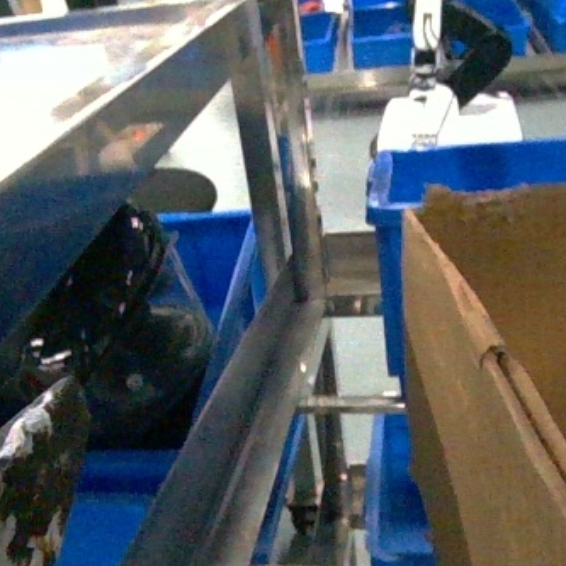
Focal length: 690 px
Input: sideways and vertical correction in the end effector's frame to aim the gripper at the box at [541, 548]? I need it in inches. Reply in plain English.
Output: Aligning the claw with the box at [541, 548] in the tool frame takes 1.9in to the right and 3.2in down.
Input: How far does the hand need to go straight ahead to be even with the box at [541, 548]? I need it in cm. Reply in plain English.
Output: To be level with the box at [541, 548], the gripper must still advance 3.3cm.
